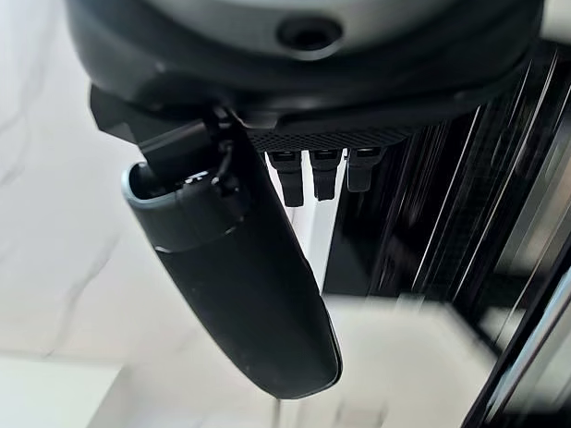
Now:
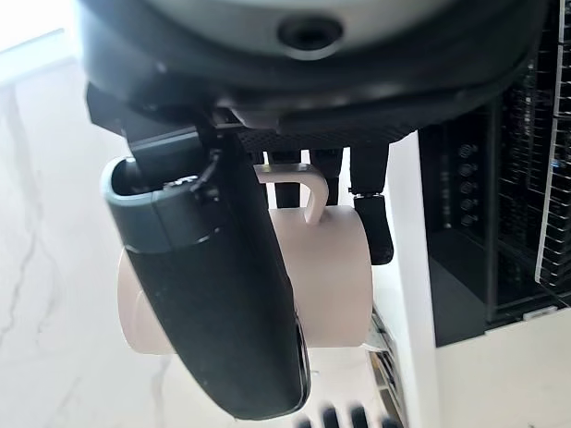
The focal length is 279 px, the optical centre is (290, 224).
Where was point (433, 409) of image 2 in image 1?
hidden
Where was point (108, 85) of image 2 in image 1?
on the gripper
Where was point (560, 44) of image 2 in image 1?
[470, 128]
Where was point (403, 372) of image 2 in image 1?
hidden
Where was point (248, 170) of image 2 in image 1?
on the gripper
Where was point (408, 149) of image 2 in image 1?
hidden
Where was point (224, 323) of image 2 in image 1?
on the gripper
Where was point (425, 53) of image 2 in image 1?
on the gripper
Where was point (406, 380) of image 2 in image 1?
hidden
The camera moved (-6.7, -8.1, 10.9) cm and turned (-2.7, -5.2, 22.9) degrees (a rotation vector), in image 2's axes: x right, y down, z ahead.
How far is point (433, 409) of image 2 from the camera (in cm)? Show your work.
In image 1: hidden, so can't triangulate
Depth ≈ 51.3 cm
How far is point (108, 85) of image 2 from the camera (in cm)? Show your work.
In image 1: it moves with the camera, so can't triangulate
Depth ≈ 5.0 cm
